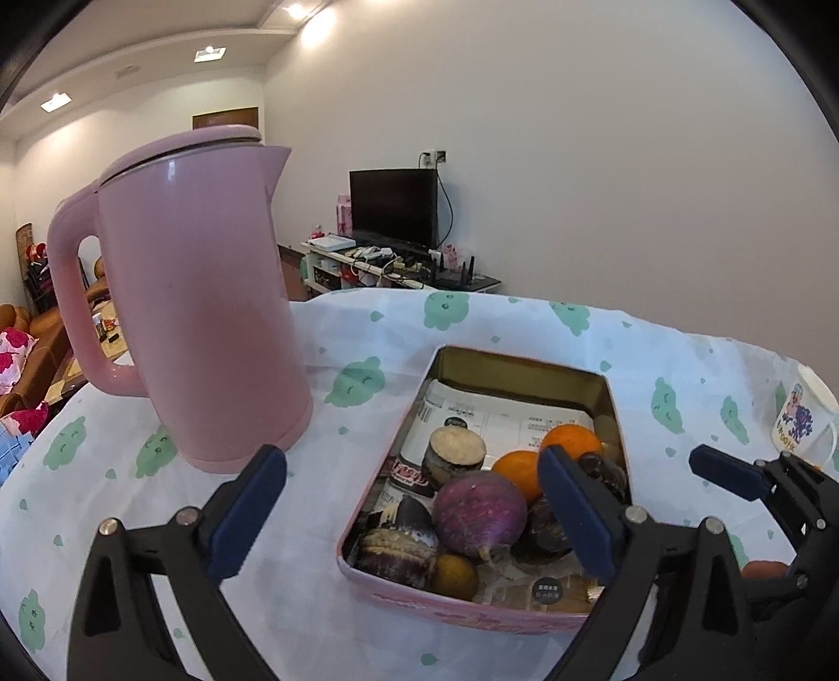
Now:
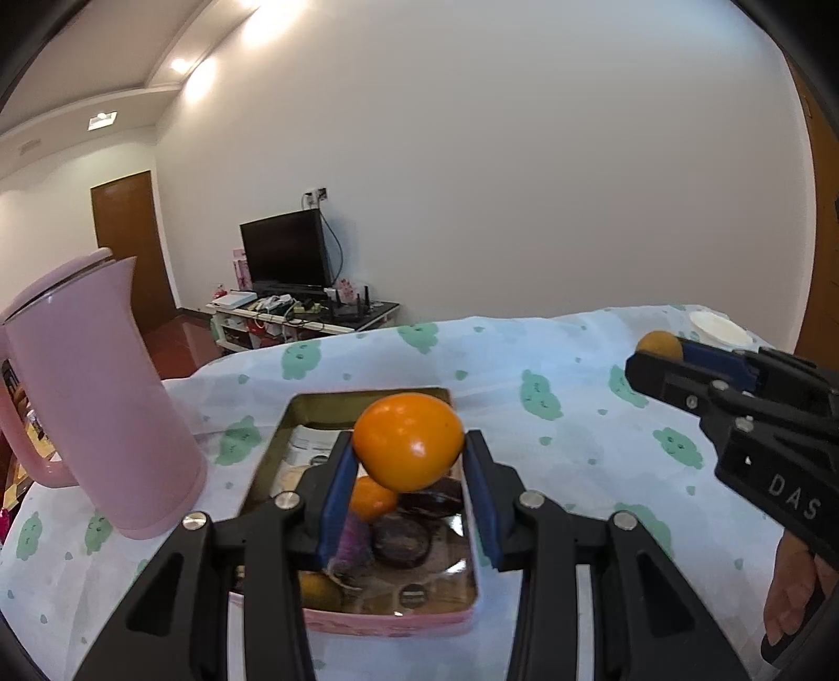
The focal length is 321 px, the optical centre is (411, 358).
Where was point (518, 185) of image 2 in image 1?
[642, 191]
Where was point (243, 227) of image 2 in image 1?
[352, 174]
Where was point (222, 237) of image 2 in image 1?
[328, 180]
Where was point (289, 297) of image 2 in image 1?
[390, 251]
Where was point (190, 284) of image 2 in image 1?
[285, 220]
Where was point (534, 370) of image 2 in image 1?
[666, 380]
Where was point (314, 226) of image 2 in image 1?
[428, 186]
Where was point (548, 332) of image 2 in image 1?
[682, 345]
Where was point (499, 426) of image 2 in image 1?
[633, 427]
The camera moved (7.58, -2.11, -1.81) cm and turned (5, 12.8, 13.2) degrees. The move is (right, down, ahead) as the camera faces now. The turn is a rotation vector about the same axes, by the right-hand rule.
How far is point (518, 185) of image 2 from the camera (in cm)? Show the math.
In image 1: (642, 191)
Lens distortion: too large to triangulate
Depth by eye ~ 111.3 cm
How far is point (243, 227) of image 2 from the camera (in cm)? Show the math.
In image 1: (352, 174)
Lens distortion: too large to triangulate
Depth by eye ~ 180.4 cm
